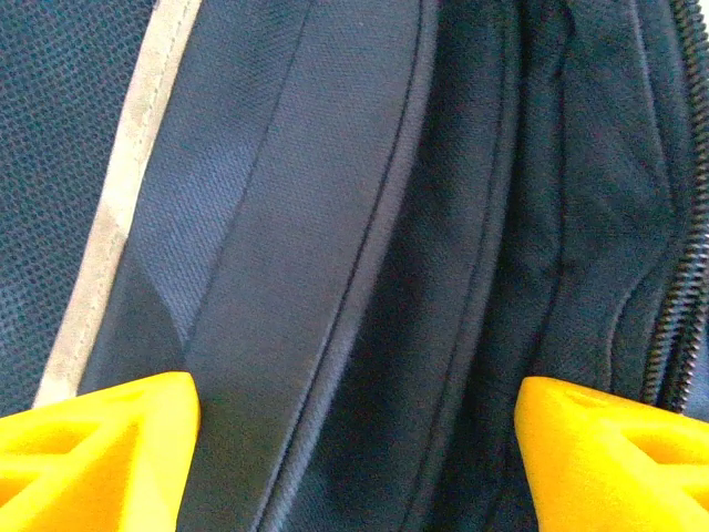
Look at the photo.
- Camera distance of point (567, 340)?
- 9.2 cm
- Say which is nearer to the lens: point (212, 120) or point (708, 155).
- Point (708, 155)
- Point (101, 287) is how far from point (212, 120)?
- 4.6 cm
